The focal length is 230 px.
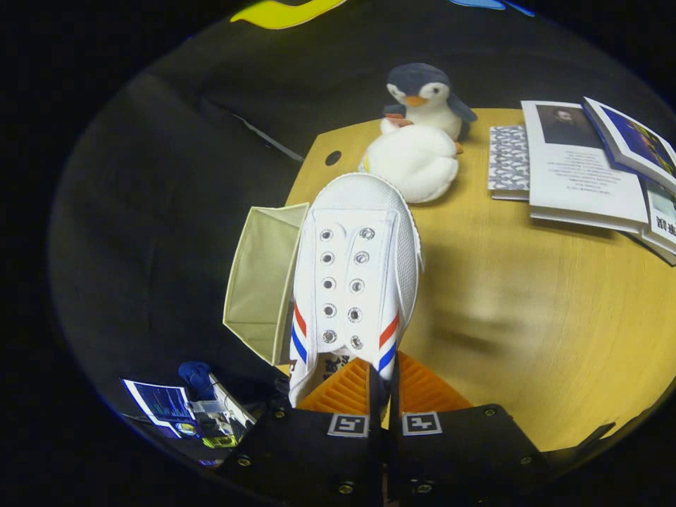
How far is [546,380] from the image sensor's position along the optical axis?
0.559 ft

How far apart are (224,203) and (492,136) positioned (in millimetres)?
986

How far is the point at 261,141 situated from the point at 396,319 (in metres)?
1.11

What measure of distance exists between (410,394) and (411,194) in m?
0.32

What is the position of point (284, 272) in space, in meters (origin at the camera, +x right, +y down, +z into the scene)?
(-0.125, 0.049, 0.521)

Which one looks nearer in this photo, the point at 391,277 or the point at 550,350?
the point at 391,277

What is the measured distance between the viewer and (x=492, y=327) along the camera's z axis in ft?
0.85

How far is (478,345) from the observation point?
10.45 inches

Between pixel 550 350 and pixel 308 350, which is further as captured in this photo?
pixel 550 350

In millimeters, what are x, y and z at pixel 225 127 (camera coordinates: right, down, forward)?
(-539, -636, 790)

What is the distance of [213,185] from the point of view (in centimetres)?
85.7

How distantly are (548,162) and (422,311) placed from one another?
32.9 centimetres

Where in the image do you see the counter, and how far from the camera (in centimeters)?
(547,338), 19.6 centimeters

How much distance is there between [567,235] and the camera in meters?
0.21

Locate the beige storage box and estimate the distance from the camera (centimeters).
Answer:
[264,280], 48.2 centimeters

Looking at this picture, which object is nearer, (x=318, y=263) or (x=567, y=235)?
(x=318, y=263)

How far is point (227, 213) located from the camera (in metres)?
0.93

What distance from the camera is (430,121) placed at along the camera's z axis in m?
0.31

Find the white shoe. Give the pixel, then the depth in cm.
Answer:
[354, 282], 12.1 cm

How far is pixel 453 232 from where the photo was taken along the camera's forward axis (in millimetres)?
347
